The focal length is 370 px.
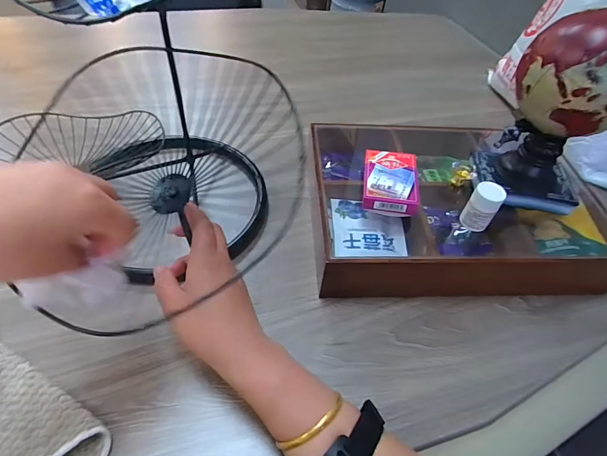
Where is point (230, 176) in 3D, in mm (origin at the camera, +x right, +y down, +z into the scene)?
(-101, -71, 512)

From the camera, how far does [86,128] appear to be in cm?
55.5

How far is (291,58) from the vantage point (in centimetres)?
80.8

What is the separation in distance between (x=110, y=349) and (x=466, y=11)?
1.399m

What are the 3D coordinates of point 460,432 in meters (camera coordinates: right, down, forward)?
(0.144, 0.186, 0.337)

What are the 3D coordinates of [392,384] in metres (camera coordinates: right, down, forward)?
(0.087, 0.153, 0.361)

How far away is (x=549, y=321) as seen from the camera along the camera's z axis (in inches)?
16.40

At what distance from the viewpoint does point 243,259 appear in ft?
1.485

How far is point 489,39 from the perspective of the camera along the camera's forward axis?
116.1 centimetres

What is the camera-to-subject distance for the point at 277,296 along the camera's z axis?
0.421 meters

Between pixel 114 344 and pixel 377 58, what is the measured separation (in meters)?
0.805

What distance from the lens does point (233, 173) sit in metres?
0.517

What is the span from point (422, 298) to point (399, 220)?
0.315ft

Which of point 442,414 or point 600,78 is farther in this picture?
point 442,414

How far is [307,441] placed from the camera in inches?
10.80

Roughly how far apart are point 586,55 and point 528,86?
47 millimetres

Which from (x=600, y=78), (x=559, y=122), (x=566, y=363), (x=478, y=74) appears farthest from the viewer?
(x=478, y=74)

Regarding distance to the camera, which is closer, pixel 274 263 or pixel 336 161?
pixel 274 263

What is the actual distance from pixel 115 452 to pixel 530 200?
0.477 meters

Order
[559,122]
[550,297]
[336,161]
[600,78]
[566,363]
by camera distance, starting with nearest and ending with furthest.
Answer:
[600,78] → [559,122] → [566,363] → [550,297] → [336,161]

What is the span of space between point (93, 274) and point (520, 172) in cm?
43.8

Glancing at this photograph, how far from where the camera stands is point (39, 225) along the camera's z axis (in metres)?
0.189

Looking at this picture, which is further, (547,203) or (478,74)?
(478,74)
